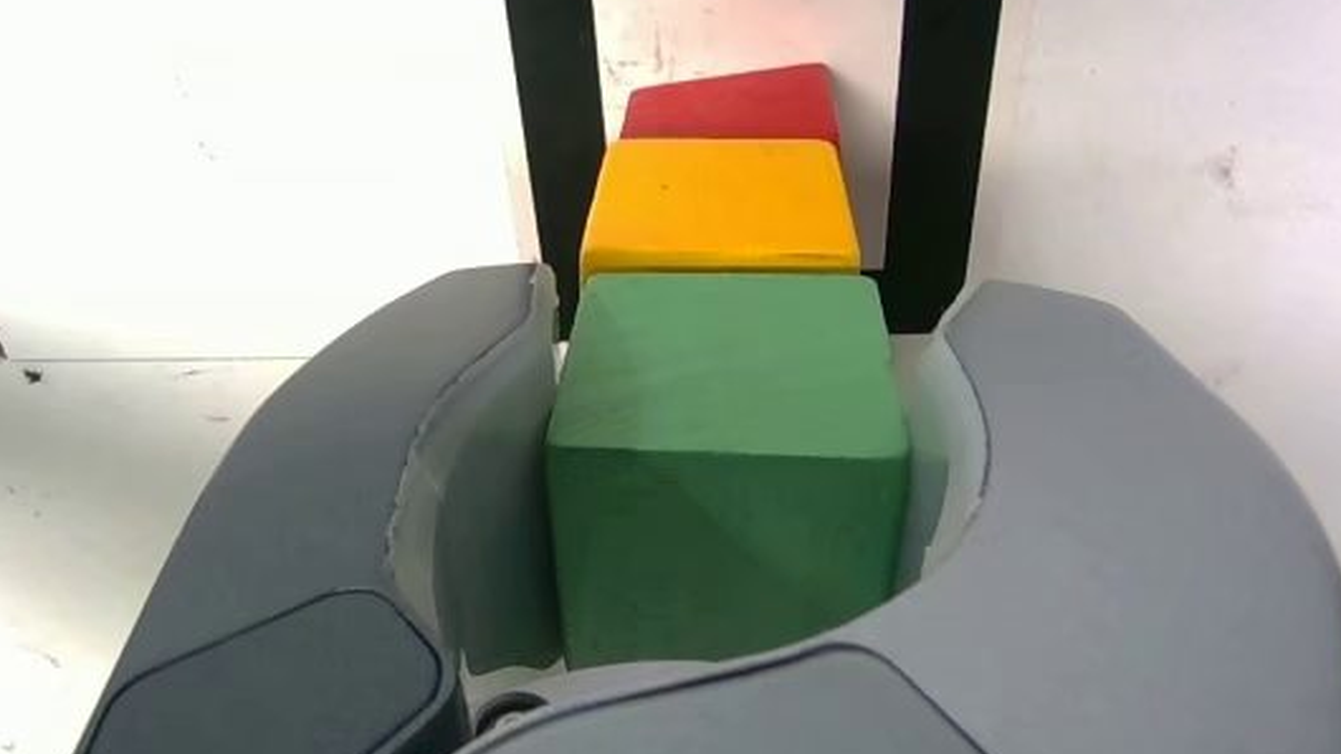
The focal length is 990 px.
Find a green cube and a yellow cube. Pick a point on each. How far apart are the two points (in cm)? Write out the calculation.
Green cube: at (727, 446), depth ≈ 10.1 cm
Yellow cube: at (684, 206), depth ≈ 14.9 cm
Difference across the image ≈ 3.2 cm
Depth difference = 14.9 - 10.1 = 4.8 cm
Straight-line distance = sqrt(difference across the image^2 + depth difference^2) = sqrt(3.2^2 + 4.8^2) = 5.8 cm
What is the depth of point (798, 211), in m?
0.144
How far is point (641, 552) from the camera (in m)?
0.109
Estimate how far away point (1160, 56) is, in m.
0.189
